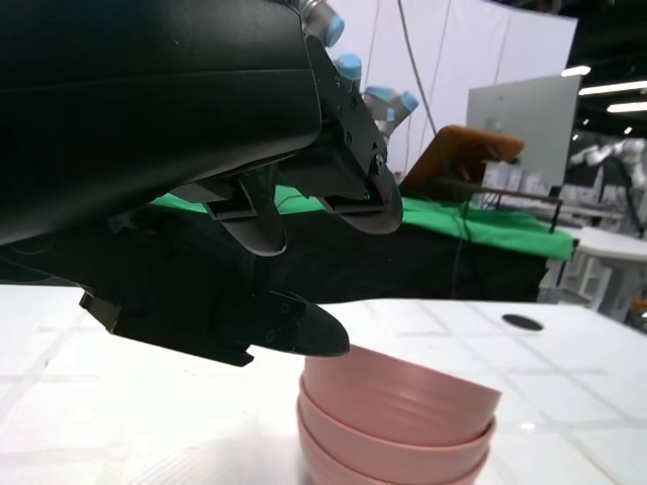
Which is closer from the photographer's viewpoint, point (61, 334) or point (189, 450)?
point (189, 450)

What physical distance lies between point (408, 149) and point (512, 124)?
0.452m

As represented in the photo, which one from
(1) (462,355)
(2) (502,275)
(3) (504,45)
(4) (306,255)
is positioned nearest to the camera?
(1) (462,355)

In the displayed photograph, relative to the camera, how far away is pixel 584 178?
10.381 feet

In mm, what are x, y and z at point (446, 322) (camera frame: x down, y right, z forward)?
(112, 164, 560)

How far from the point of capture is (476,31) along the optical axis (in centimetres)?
188.2

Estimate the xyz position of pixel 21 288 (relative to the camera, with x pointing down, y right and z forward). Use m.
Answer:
(0.054, -0.360, 0.465)

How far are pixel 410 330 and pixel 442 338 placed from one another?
0.040 metres

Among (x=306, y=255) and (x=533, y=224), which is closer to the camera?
(x=306, y=255)

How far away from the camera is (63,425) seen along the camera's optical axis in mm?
271

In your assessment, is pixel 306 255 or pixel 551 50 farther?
pixel 551 50

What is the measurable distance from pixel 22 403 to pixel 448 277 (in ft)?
2.720

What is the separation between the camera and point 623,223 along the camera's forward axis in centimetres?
276.2

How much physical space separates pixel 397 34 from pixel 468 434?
1.936 meters

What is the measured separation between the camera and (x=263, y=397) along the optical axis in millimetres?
335

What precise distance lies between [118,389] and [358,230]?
61.6cm

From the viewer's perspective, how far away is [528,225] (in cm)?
108.2

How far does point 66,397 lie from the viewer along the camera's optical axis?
299mm

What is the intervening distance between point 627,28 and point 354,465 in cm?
367.8

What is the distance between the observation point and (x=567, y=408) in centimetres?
38.4

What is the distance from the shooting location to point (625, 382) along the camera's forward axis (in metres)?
0.452

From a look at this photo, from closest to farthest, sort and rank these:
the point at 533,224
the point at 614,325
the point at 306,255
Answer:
the point at 614,325 → the point at 306,255 → the point at 533,224

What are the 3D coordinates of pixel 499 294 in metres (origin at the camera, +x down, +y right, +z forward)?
(0.130, 0.428, 0.999)
